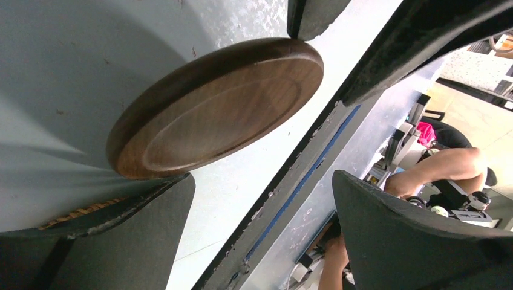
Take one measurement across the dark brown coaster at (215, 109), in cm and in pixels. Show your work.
Real span ≈ 7.6 cm
Edges: (108, 159), (319, 53)
Span in the image = √((319 - 108)² + (159 - 53)²) = 236 px
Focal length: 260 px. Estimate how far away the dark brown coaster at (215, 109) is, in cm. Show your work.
Depth = focal length × real span / span in the image = 260 × 7.6 / 236 = 8.4 cm
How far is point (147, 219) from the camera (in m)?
0.10
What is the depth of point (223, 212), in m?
0.21
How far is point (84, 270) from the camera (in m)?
0.07
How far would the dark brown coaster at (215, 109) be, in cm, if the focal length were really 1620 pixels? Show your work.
Depth = focal length × real span / span in the image = 1620 × 7.6 / 236 = 52.2 cm
